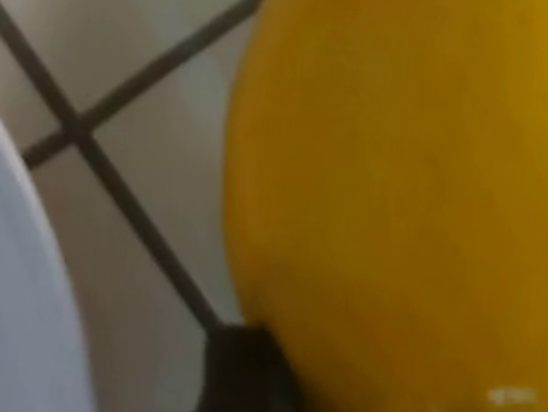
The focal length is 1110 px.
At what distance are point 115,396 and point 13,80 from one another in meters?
0.04

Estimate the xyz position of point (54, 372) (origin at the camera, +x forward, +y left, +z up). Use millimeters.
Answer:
(141, 28, -21)

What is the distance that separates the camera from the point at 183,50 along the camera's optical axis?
0.14 m

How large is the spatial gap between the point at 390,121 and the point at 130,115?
62 mm

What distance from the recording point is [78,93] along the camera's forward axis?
14.3 cm

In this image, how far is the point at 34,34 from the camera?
14.0 centimetres

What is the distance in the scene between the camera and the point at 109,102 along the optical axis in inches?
5.67

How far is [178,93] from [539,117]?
0.223ft

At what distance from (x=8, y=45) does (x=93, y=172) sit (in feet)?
0.07

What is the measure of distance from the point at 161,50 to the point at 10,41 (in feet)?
0.06

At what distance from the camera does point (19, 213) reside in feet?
0.45

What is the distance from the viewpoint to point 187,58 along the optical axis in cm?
14.4

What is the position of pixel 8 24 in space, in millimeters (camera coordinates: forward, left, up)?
(139, 34, 23)

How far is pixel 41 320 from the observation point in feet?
0.46

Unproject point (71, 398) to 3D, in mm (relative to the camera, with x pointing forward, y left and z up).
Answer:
(142, 26, -25)

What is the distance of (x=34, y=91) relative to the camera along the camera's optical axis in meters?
0.14

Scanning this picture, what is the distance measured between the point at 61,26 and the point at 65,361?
4.3 centimetres

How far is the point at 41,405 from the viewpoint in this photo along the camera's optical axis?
142 mm
